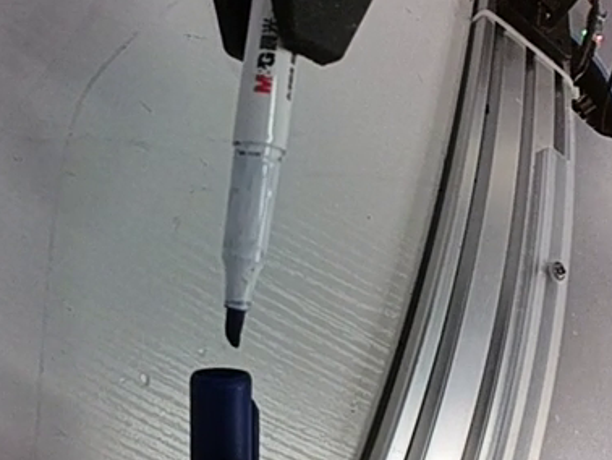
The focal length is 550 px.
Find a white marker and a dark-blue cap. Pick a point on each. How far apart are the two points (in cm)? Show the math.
White marker: pixel (258, 138), depth ≈ 9.6 cm
Dark-blue cap: pixel (222, 433), depth ≈ 8.9 cm
Offset across the image ≈ 5.1 cm
Depth offset = 9.6 − 8.9 = 0.7 cm
Distance = √(offset across the image² + depth offset²) = √(5.1² + 0.7²) = 5.1 cm
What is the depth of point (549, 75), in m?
0.341
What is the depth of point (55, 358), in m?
0.181
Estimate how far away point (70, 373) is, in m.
0.181
